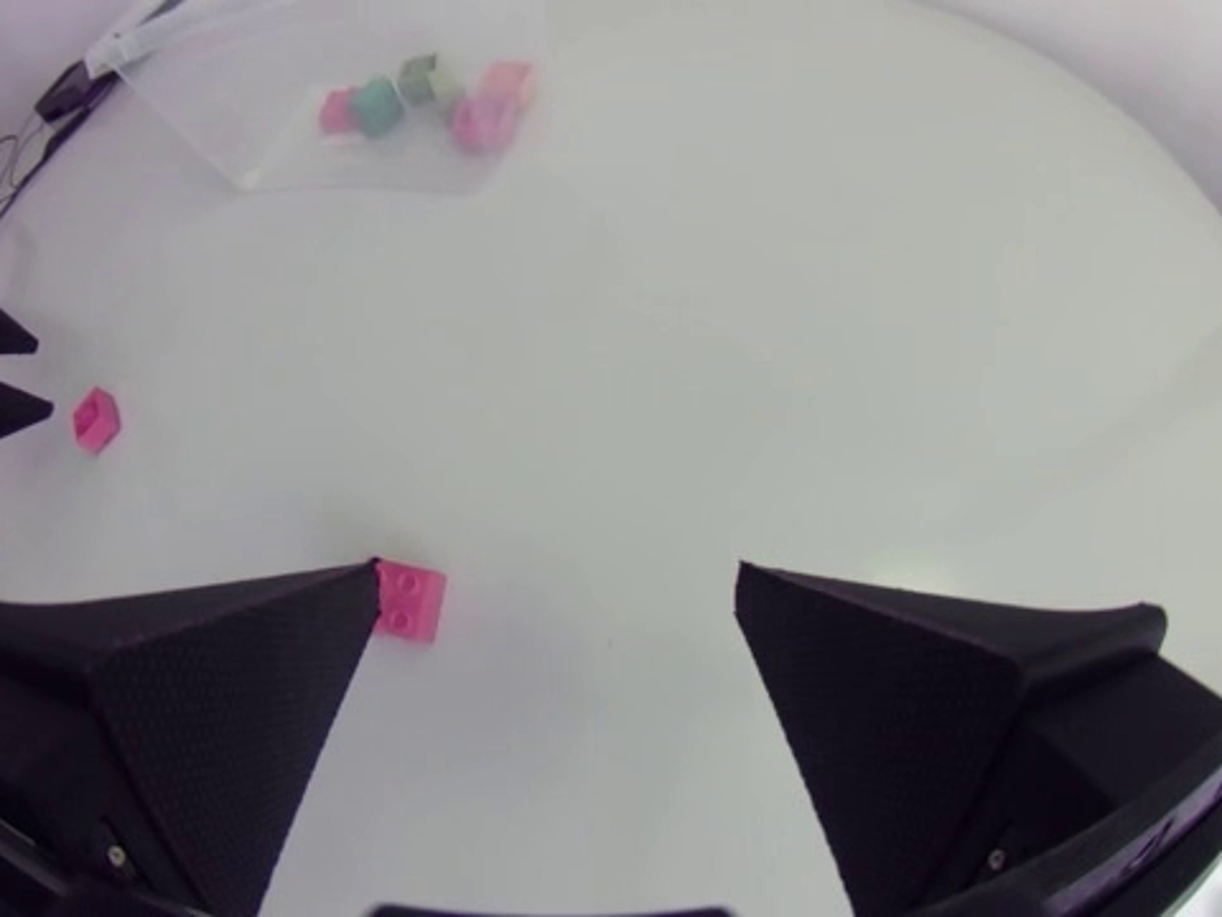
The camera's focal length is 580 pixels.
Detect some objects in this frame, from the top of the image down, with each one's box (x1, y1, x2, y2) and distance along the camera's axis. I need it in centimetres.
clear plastic container: [109, 0, 545, 191]; 25.9 cm
green toy brick: [397, 53, 438, 104]; 24.9 cm
pink toy brick: [479, 61, 535, 110]; 31.3 cm
green toy brick: [349, 76, 405, 138]; 27.4 cm
pink toy brick: [318, 87, 359, 135]; 28.4 cm
pink toy brick: [448, 92, 519, 153]; 29.2 cm
pink toy brick: [71, 387, 120, 453]; 29.9 cm
pink toy brick: [374, 560, 446, 644]; 22.7 cm

